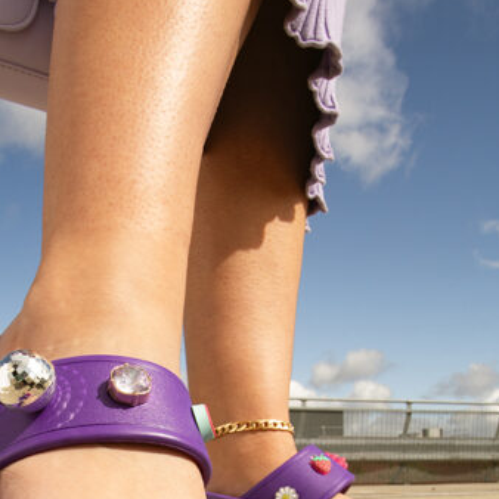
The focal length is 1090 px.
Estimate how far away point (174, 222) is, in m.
0.576
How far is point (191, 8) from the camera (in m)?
0.569
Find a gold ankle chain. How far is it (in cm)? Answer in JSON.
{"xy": [253, 427], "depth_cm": 81.2}
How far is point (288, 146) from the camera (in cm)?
82.0
